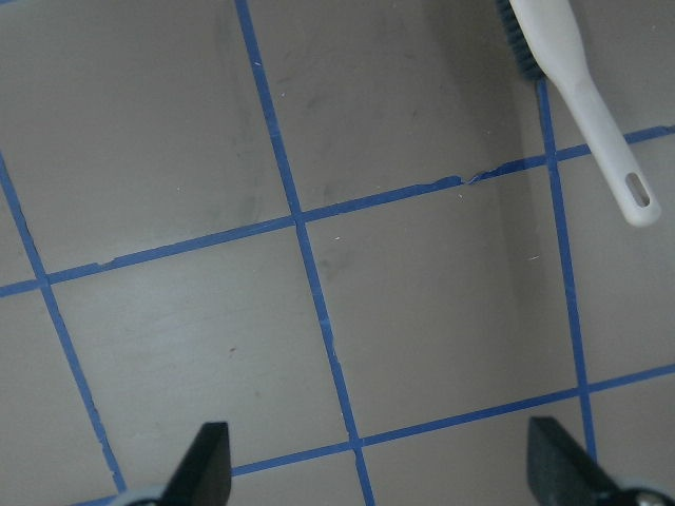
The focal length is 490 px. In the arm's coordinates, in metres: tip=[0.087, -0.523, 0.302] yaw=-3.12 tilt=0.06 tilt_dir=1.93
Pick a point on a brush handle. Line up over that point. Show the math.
Brush handle: pixel (624, 176)
Spot straight below the gripper: (346, 265)
Gap right in the image ≈ 0.211 m
Gap up in the image ≈ 0.080 m
Image right, in the arm's axes = (cos(yaw), sin(yaw)) = (cos(-3.12), sin(-3.12)) = (-1.000, -0.022)
Image up, in the arm's axes = (-sin(yaw), cos(yaw)) = (0.022, -1.000)
Move = gap right * image right + gap up * image up = 0.211 * (-1.000, -0.022) + 0.080 * (0.022, -1.000) = (-0.209, -0.085) m
Target = tip + move = (0.087, -0.523) + (-0.209, -0.085) = (-0.122, -0.608) m
Distance to move = sqrt((-0.209)^2 + (-0.085)^2) = 0.226 m
Lined up before moving (within 0.02 m)? 0.226 >= 0.02, so no
